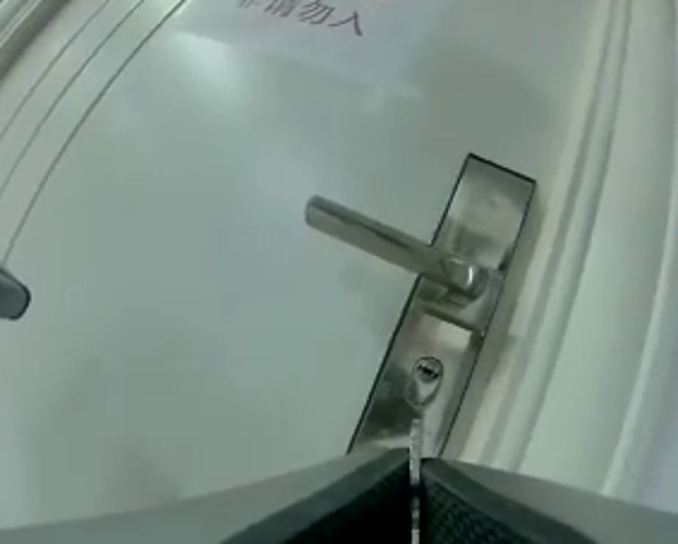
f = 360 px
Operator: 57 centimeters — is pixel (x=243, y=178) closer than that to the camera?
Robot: yes
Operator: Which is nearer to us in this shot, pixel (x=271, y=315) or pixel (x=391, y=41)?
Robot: pixel (x=271, y=315)
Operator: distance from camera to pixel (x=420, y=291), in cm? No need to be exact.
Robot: 28
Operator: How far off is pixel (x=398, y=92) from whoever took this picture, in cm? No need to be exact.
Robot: 34
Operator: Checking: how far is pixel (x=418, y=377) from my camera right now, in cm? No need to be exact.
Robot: 27
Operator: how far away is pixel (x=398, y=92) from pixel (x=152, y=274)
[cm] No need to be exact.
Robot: 29
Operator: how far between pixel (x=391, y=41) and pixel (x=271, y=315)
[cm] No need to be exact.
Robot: 31
